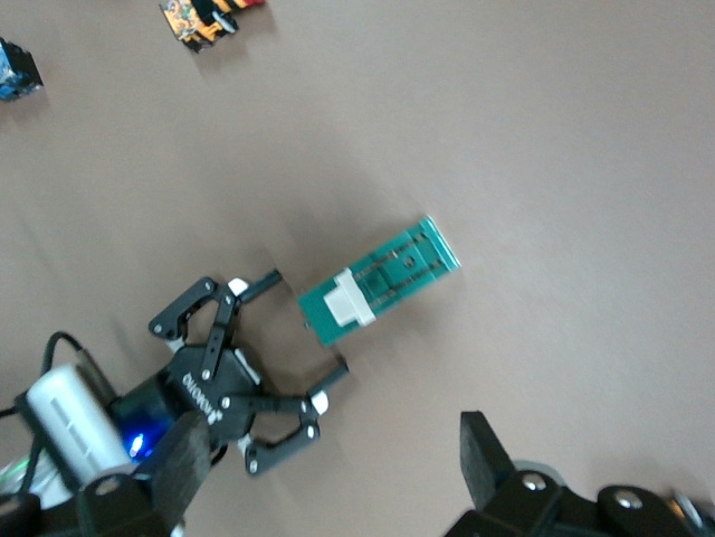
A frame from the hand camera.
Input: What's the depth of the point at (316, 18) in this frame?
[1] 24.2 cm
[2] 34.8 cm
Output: 2
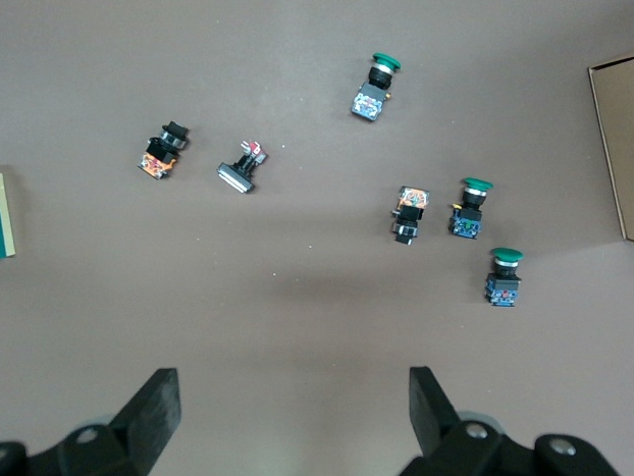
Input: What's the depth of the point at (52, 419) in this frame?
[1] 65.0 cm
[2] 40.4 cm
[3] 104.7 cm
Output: 1
